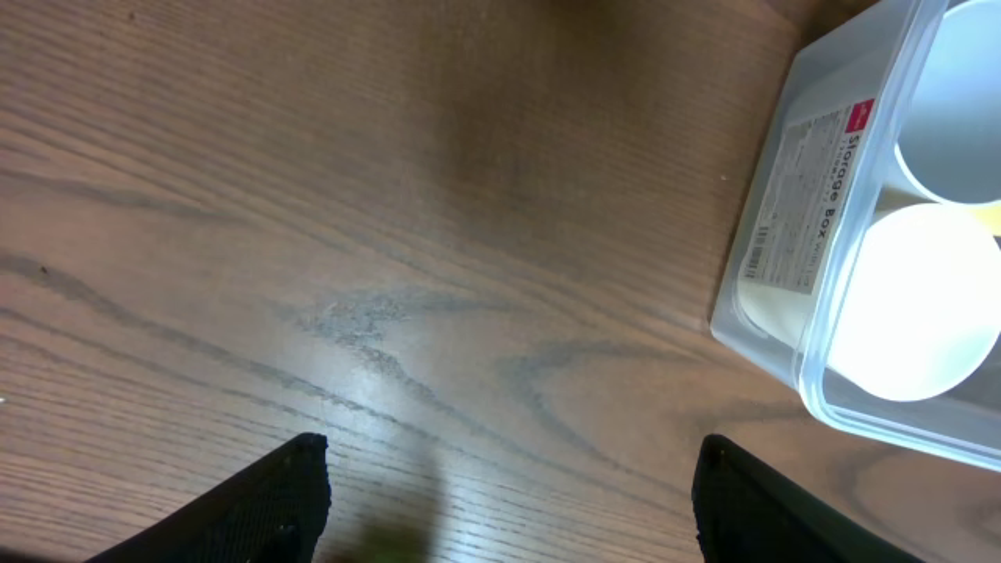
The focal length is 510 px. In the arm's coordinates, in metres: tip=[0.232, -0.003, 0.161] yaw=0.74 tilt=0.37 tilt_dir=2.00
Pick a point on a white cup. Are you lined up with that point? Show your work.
White cup: pixel (947, 150)
Going straight down, the gripper lands at: (468, 315)
Error right in the picture ≈ 0.206 m
Error up in the picture ≈ 0.083 m
Picture right, in the arm's axes = (cos(yaw), sin(yaw)) = (cos(0.74), sin(0.74)) = (0.738, 0.674)
Picture up, in the arm's axes = (-sin(yaw), cos(yaw)) = (-0.674, 0.738)
Move = error right * picture right + error up * picture up = 0.206 * (0.738, 0.674) + 0.083 * (-0.674, 0.738) = (0.096, 0.200) m
Goal = tip + move = (0.232, -0.003) + (0.096, 0.200) = (0.328, 0.197) m
Length of the move = sqrt(0.096^2 + 0.200^2) = 0.222 m
Lined up (within 0.02 m)? 0.222 >= 0.02, so no
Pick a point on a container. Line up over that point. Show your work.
Container: pixel (853, 78)
Going straight down, the gripper lands at: (468, 315)
Error right in the picture ≈ 0.159 m
Error up in the picture ≈ 0.111 m
Picture right, in the arm's axes = (cos(yaw), sin(yaw)) = (cos(0.74), sin(0.74)) = (0.738, 0.674)
Picture up, in the arm's axes = (-sin(yaw), cos(yaw)) = (-0.674, 0.738)
Move = error right * picture right + error up * picture up = 0.159 * (0.738, 0.674) + 0.111 * (-0.674, 0.738) = (0.043, 0.189) m
Goal = tip + move = (0.232, -0.003) + (0.043, 0.189) = (0.275, 0.186) m
Length of the move = sqrt(0.043^2 + 0.189^2) = 0.194 m
Lined up already (within 0.02 m)? 0.194 >= 0.02, so no
